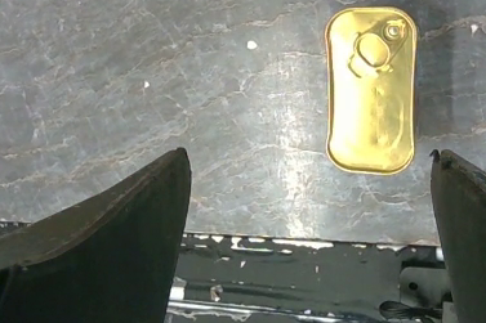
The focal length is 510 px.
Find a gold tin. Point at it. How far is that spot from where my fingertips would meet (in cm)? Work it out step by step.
Where the fingertips would meet: pixel (308, 167), depth ≈ 14.9 cm
Gold tin: pixel (370, 41), depth ≈ 30.2 cm
Ahead = object depth − fingertip depth = 30.2 − 14.9 = 15.3 cm
Right of the fingertips ≈ 3.6 cm
Down from the fingertips ≈ -5.8 cm
Total distance = √(ahead² + right² + down²) = √(15.3² + 3.6² + (-5.8)²) = 16.8 cm
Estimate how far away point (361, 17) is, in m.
0.30
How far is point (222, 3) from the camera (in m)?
0.38
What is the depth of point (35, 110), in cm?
44.4
